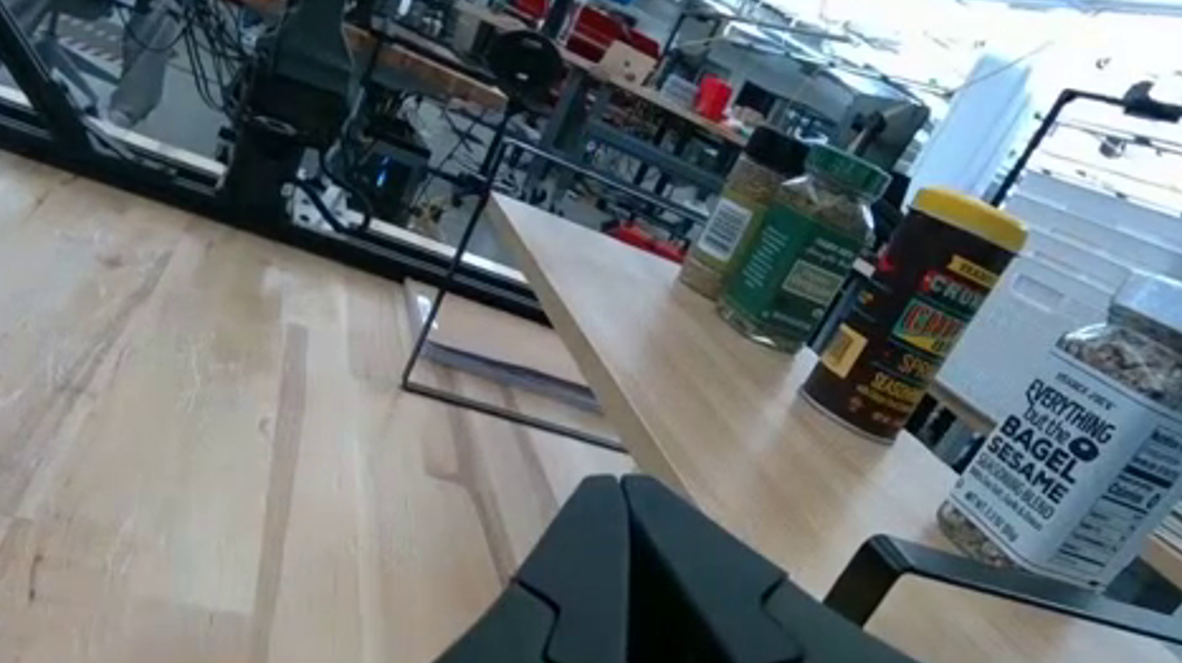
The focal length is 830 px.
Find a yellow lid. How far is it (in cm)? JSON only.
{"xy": [958, 208], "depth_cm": 34.9}
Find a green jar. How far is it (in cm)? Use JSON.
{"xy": [811, 239], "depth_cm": 43.4}
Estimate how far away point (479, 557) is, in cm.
42.9
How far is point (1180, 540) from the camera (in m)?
0.94
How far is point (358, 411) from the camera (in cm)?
51.4
